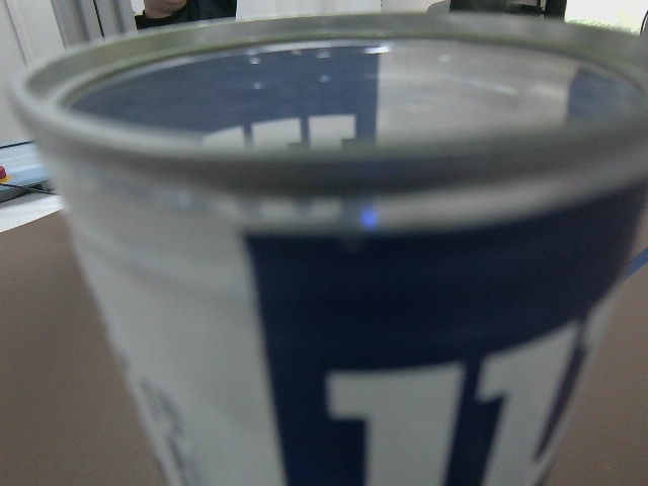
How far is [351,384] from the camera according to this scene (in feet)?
0.310

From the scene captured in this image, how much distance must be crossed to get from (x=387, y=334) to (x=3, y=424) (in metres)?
0.272

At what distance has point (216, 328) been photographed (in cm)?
10.3

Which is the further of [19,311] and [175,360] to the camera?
[19,311]

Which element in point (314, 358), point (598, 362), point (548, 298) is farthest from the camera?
point (598, 362)

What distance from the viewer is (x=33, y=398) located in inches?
11.10

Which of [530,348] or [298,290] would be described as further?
[530,348]

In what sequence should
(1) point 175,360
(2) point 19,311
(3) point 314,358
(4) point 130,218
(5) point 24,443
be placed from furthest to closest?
(2) point 19,311 > (5) point 24,443 > (4) point 130,218 > (1) point 175,360 > (3) point 314,358

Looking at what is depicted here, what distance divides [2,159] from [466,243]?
0.956 meters

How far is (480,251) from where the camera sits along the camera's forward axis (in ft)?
0.452

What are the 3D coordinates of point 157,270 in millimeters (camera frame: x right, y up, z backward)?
(-42, -7, -119)

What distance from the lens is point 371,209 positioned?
0.417 feet

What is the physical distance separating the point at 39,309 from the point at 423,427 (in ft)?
1.128

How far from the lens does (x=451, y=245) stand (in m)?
0.126

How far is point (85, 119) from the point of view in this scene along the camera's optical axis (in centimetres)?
18.7

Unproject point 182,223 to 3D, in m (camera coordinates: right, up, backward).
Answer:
(-0.036, 0.005, -0.119)

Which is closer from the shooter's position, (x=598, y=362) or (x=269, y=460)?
(x=269, y=460)

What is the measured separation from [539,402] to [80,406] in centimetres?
25.0

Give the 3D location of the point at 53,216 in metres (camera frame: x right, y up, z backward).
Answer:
(-0.275, 0.029, -0.477)

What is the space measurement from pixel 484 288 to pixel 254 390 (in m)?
0.073

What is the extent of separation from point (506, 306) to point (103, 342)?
276 millimetres

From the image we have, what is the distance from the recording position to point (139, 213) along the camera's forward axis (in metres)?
0.137

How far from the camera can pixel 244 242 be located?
0.104 metres
